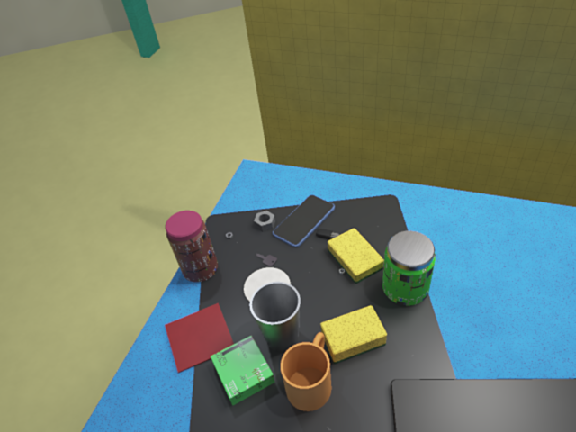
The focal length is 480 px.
| distance pixel (250, 368) to the nut at (262, 218) | 13.9 inches |
| distance the mug at (307, 372) to the box at (242, 369) | 4.2 inches |
| distance the tile at (198, 337) to pixel (202, 259) | 5.5 inches |
| distance pixel (481, 364) to pixel (528, 325) | 4.7 inches |
| distance pixel (283, 293) to pixel (301, 275) | 5.2 inches |
| the box at (242, 369) camera range | 30.4 inches |
